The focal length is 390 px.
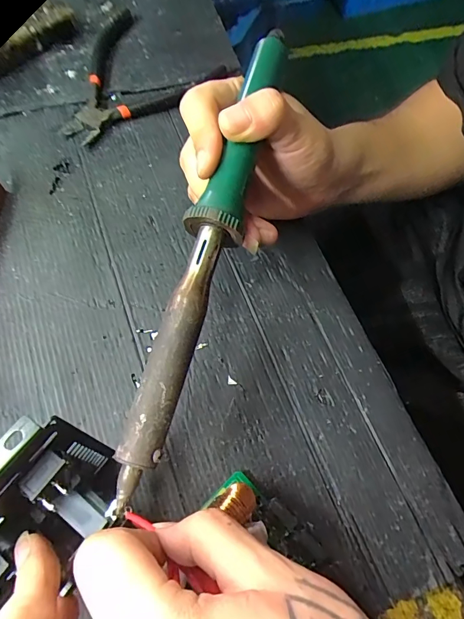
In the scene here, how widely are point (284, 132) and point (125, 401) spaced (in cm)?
18.2

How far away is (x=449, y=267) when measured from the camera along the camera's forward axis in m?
0.36

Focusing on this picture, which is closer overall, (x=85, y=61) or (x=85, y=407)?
(x=85, y=407)

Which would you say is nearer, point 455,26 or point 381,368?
point 381,368

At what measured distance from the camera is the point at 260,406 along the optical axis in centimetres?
24.4

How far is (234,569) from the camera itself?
141 millimetres

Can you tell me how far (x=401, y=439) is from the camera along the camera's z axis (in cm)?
24.0

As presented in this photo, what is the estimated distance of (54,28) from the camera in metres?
0.36

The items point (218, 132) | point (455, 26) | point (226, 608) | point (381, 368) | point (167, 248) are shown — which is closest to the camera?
point (226, 608)

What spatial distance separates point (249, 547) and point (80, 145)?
30.9 cm

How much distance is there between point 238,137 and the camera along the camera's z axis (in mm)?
205

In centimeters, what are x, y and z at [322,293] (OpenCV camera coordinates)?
(6.3, -1.1, 27.5)

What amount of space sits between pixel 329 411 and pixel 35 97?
14.08 inches

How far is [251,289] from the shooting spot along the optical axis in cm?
27.6

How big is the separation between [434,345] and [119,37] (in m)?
0.41

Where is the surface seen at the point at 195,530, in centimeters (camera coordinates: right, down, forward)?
(-1.5, 8.8, 15.8)

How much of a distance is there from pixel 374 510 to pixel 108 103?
0.38 m

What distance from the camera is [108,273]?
27.7 cm

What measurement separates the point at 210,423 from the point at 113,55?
345 mm

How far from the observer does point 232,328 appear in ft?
0.86

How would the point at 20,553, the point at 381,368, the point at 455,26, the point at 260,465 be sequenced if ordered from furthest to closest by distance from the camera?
1. the point at 455,26
2. the point at 381,368
3. the point at 260,465
4. the point at 20,553

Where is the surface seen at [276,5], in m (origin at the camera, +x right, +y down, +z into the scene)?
(0.067, -0.461, 0.595)

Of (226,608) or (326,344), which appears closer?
(226,608)
